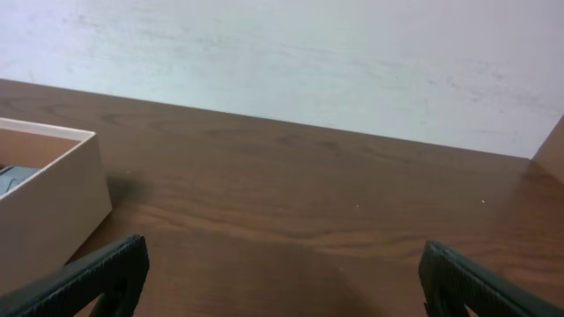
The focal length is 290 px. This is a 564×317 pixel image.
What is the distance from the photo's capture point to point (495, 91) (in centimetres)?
56.2

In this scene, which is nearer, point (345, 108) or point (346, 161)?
point (346, 161)

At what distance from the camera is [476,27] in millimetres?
511

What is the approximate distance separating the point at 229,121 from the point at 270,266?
1.159 ft

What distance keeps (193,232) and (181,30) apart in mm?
403

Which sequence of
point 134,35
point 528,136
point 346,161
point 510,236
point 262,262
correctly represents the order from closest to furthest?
1. point 262,262
2. point 510,236
3. point 346,161
4. point 134,35
5. point 528,136

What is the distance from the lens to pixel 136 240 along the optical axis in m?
0.088

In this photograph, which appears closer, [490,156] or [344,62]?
[344,62]

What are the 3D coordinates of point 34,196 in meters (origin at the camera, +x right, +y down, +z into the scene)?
(-0.184, 0.030, 0.213)

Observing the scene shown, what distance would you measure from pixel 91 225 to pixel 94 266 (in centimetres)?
27.6

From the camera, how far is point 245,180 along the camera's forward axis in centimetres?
41.6

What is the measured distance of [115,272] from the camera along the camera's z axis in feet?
0.251

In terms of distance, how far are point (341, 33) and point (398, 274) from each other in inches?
16.45

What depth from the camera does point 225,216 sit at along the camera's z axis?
1.149 ft

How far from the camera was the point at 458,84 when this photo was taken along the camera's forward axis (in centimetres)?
56.0

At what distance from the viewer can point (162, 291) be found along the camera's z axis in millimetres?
257

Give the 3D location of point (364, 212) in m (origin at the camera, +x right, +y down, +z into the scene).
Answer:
(0.116, 0.076, 0.391)

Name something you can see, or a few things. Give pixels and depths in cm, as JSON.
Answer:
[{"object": "container", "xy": [48, 202], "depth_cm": 22.9}]
